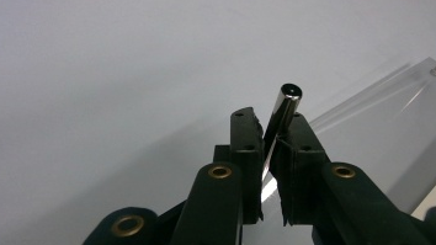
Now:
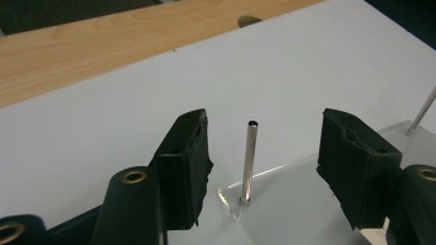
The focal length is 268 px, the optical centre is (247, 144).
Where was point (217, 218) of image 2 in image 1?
hidden
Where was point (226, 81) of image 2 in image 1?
[222, 10]
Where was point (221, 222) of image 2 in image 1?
hidden
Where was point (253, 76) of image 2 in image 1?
[262, 11]
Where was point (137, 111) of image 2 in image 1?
[65, 27]
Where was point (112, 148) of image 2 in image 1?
[2, 84]
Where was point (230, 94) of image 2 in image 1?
[228, 30]
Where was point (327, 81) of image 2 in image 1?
[357, 39]
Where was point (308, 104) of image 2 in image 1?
[333, 64]
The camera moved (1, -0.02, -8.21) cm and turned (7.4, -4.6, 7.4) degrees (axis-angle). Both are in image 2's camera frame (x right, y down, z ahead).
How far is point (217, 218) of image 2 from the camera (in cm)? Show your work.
In image 1: hidden, so can't triangulate
Estimated depth ≈ 18.8 cm
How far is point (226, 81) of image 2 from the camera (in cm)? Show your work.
In image 1: (222, 10)
Lens distortion: small
With the camera's turn undone = (222, 10) rotated by (-7.4, 4.6, -7.4) degrees = (230, 54)
Shift in y = 54 - 81 = -27 px
Pixels from centre = 54 - 144 = -90 px
Depth = (focal length * move down - pixels from centre * move ahead) / shift = (268 * (-0.02) - (-90) * (-8.21)) / (-27) = (-5.36 - 738.9) / (-27) = -744.26 / (-27) = 27.6 cm
